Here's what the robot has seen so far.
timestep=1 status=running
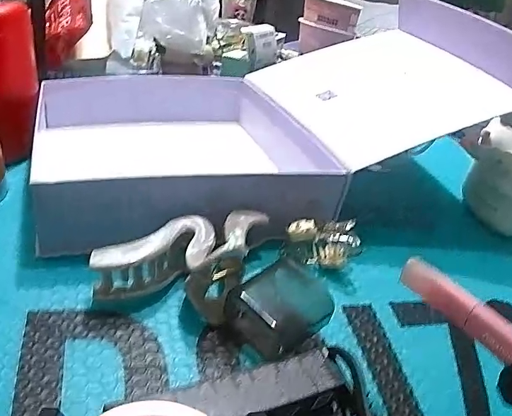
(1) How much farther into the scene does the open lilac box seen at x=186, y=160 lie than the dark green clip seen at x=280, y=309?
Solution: about 0.187 m
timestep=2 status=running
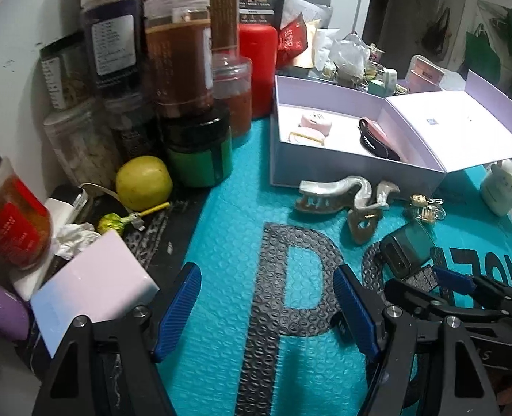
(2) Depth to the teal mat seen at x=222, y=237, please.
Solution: about 0.202 m
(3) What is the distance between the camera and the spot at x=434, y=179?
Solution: about 0.221 m
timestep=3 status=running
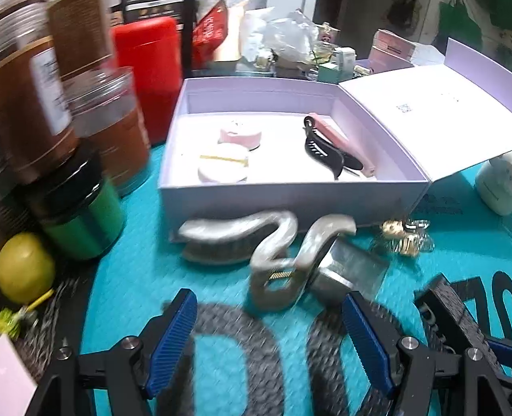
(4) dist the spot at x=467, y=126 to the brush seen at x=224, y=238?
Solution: about 0.291 m
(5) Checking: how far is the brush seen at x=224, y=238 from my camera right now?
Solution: about 0.160 m
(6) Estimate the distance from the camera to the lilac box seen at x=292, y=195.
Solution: about 0.170 m
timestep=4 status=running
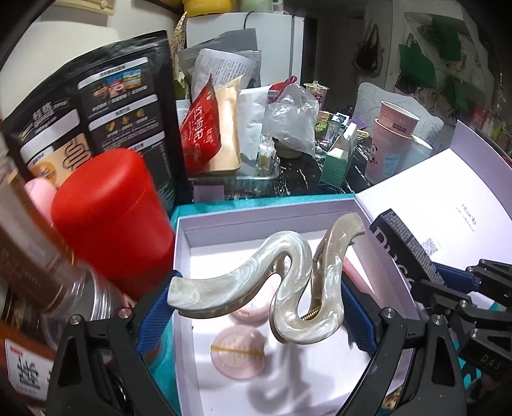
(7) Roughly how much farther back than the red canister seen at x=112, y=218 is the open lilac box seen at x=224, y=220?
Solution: about 0.110 m
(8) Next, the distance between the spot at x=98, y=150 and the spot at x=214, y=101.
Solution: about 0.171 m
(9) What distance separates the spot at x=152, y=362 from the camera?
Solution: about 0.135 m
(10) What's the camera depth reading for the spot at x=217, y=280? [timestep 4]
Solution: about 0.091 m
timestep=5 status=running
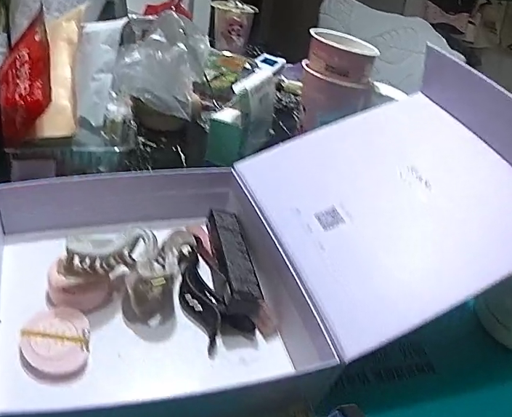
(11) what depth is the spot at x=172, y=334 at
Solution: about 0.322 m
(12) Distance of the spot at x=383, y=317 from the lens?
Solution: about 0.280 m
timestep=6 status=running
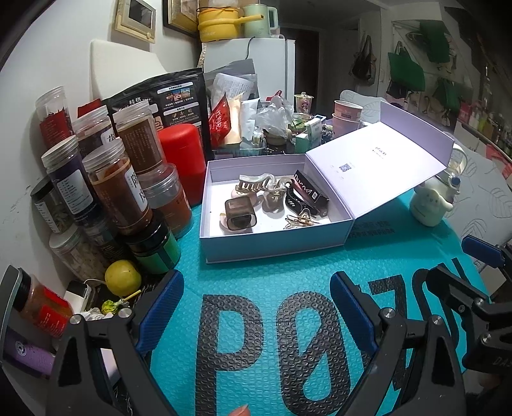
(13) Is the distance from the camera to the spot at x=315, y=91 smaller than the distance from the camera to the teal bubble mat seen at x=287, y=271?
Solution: no
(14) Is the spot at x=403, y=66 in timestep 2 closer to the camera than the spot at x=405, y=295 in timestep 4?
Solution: no
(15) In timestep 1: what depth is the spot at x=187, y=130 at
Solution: about 0.471 m
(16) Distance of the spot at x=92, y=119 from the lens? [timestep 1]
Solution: about 0.443 m
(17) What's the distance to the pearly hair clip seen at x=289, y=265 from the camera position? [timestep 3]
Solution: about 0.146 m
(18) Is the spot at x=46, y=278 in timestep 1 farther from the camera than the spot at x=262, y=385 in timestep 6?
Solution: yes
